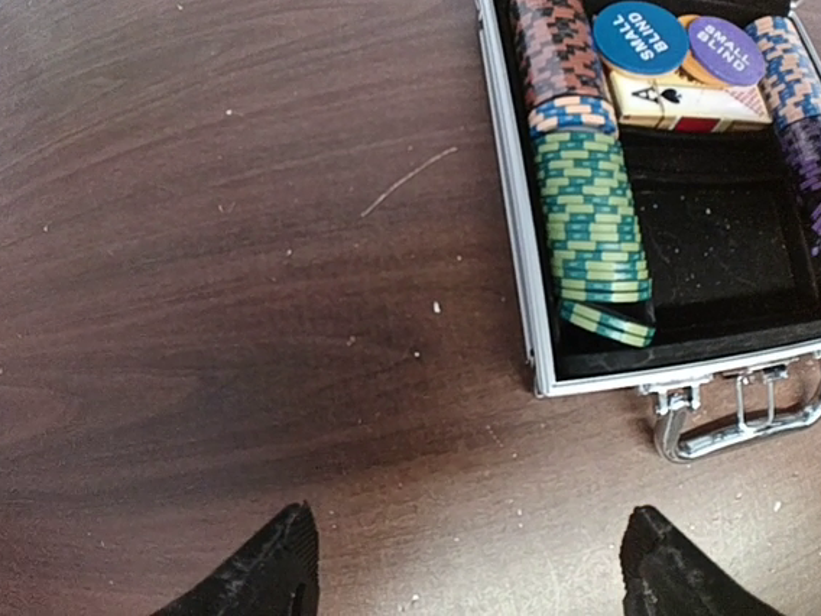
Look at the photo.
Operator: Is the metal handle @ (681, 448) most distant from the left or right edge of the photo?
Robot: Left.
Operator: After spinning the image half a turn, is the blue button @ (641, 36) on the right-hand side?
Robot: No.
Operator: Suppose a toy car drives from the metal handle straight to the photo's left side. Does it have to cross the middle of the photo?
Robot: Yes.
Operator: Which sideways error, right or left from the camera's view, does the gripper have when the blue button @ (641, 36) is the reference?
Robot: Left.
